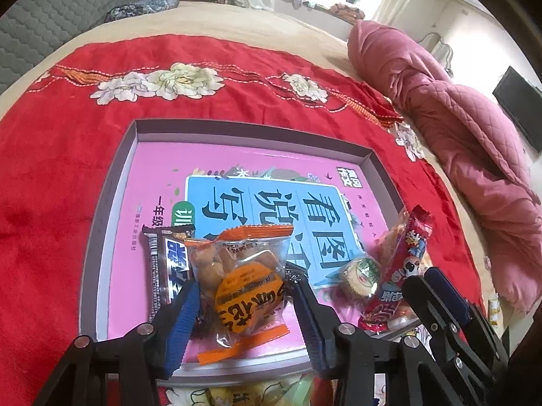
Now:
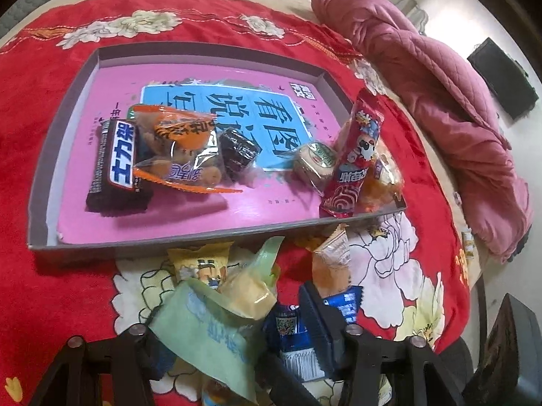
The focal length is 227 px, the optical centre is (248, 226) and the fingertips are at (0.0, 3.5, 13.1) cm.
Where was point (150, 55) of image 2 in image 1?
[192, 133]
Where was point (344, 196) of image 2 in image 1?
[383, 314]
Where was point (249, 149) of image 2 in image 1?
[301, 276]
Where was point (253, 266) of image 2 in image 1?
[288, 397]
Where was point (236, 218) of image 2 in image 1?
[279, 341]
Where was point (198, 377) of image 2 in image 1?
out of view
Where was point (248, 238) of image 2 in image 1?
[291, 372]
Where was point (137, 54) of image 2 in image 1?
[179, 130]
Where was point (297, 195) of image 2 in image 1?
[340, 312]
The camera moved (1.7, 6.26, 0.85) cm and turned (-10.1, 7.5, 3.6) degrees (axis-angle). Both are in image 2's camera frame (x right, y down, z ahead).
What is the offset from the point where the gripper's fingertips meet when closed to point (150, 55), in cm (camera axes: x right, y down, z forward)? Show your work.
Same point in image 1: (192, 133)
Lens distortion: too large to triangulate
Depth by eye ≈ 18.2 cm
Right of the camera ≈ -11.1 cm
Down from the camera ≈ -19.4 cm
From the fingertips = (right, down, depth) − fingertips = (-11.1, -19.4, 18.2) − (0.0, 3.5, 13.1) = (-11.1, -22.9, 5.1) cm
Between the fingers? no
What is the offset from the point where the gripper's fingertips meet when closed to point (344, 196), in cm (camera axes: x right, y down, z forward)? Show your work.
Same point in image 1: (383, 314)
Lens distortion: too large to triangulate
Depth by eye ≈ 17.4 cm
Right of the camera ≈ 7.9 cm
Down from the camera ≈ -2.5 cm
From the fingertips = (right, down, depth) − fingertips = (7.9, -2.5, 17.4) − (0.0, 3.5, 13.1) = (7.9, -6.0, 4.3) cm
Between the fingers? no
